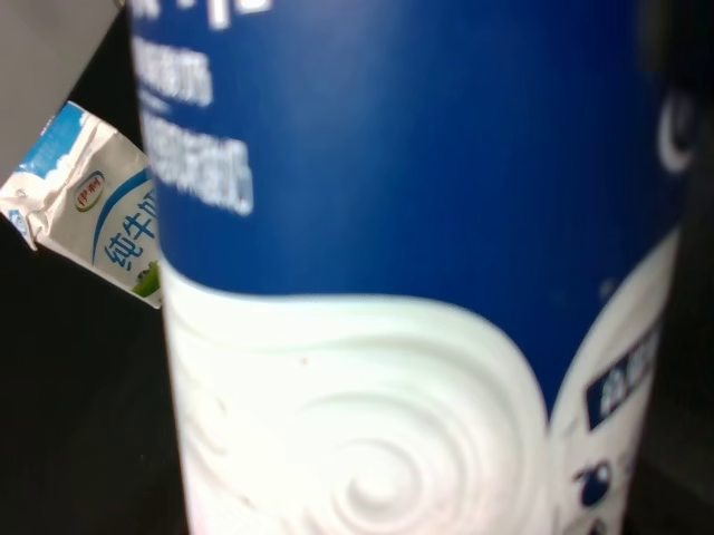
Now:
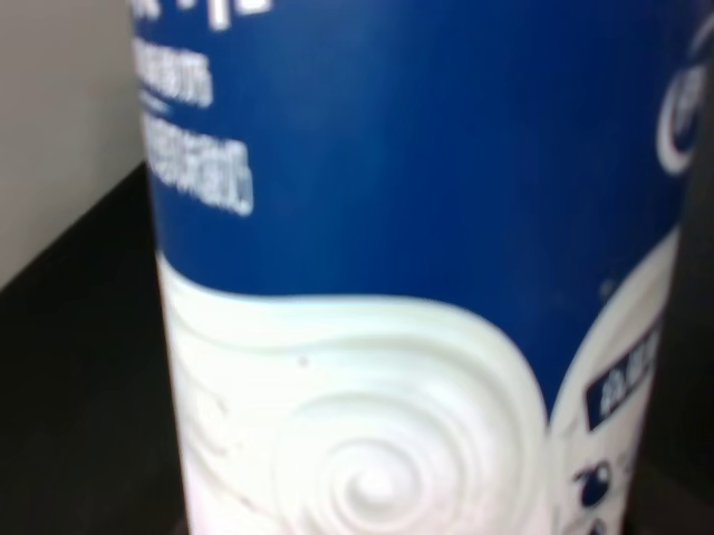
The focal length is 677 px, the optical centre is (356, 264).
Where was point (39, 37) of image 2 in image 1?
out of view
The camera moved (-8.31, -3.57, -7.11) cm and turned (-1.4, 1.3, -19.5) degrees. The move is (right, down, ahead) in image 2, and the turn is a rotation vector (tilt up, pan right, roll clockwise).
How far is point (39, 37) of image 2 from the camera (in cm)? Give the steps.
In image 1: out of view, so can't triangulate
Depth by eye ≈ 56.9 cm
